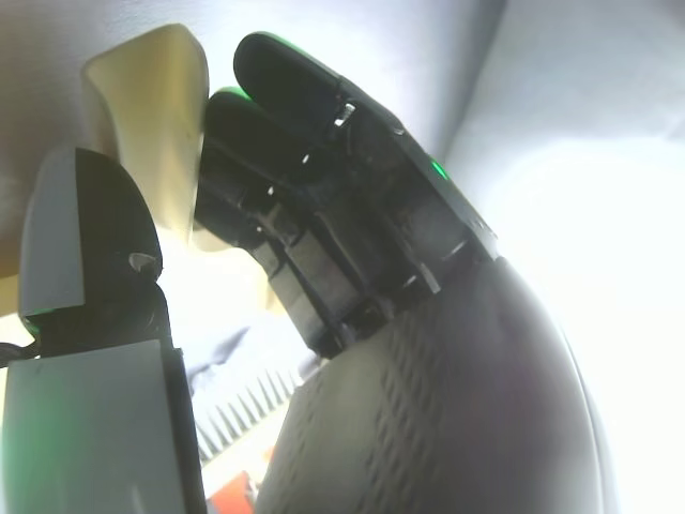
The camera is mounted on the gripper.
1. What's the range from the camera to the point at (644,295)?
263 mm
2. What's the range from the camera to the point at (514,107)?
264 mm
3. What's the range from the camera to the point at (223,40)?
131 mm
